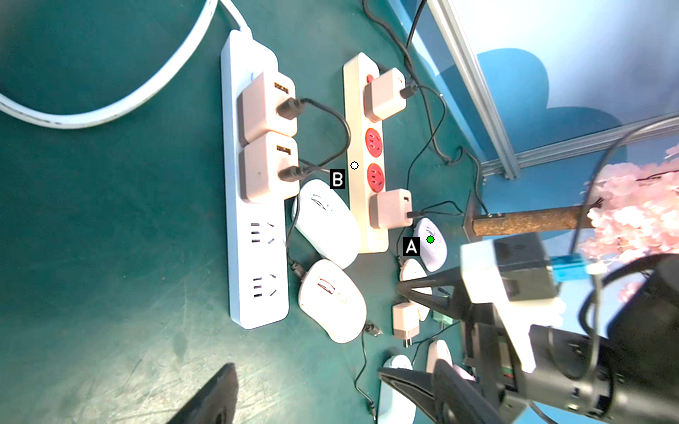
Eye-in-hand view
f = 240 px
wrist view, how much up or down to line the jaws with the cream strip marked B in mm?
up 20 millimeters
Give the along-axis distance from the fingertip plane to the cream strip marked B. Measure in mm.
248 millimeters
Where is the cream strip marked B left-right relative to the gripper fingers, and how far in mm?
right 26 millimeters
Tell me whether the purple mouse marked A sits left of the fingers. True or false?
false
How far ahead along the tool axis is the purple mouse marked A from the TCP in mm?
306 millimeters
